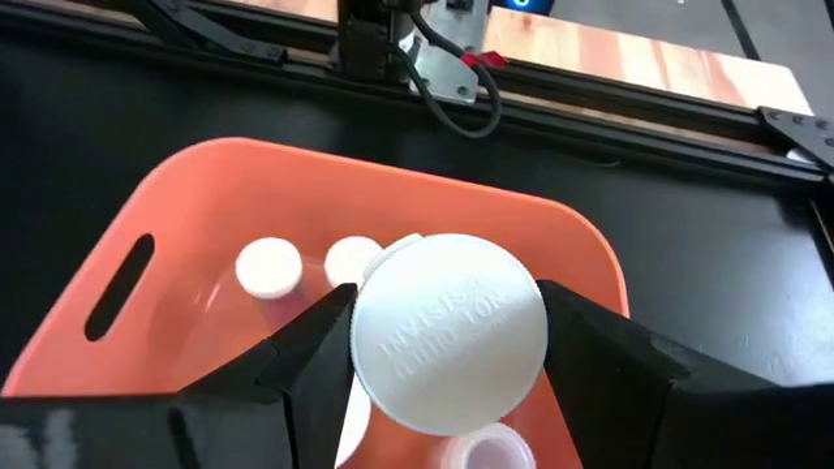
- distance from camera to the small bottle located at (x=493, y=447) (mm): 146
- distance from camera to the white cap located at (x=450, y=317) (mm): 91
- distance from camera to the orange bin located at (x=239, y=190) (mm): 200
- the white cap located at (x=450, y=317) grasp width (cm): 4.2
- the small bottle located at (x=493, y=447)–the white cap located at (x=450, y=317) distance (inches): 3.2
